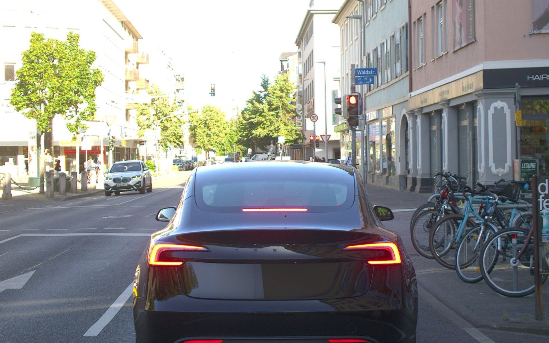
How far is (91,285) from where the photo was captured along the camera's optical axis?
11.6 meters

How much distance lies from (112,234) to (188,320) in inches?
524

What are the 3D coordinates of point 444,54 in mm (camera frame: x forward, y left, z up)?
(34541, -6071, 3984)

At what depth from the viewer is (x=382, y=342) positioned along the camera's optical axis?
18.7 feet

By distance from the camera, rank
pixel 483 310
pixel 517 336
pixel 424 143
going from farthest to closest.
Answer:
pixel 424 143 > pixel 483 310 > pixel 517 336

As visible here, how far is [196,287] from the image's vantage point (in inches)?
225

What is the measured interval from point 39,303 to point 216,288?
4.80m

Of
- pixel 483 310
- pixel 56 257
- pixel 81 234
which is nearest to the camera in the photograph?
pixel 483 310

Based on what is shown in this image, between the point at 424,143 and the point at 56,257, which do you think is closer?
the point at 56,257

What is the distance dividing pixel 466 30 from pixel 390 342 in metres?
25.8

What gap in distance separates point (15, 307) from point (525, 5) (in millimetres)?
20432

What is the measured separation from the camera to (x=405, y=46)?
4291 cm

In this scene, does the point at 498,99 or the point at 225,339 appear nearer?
the point at 225,339

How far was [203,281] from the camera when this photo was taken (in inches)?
227

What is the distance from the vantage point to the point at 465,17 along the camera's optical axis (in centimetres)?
3063

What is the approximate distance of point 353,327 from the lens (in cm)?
570

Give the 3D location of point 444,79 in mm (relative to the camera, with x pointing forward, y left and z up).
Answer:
(34535, -6068, 3108)

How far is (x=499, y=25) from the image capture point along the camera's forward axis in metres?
27.2

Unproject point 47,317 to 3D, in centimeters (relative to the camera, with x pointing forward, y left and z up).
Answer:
(930, 214, -141)

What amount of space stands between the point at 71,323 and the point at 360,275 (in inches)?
163

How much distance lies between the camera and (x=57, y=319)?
9096 mm

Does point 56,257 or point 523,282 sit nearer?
point 523,282

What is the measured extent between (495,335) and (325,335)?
3118 millimetres
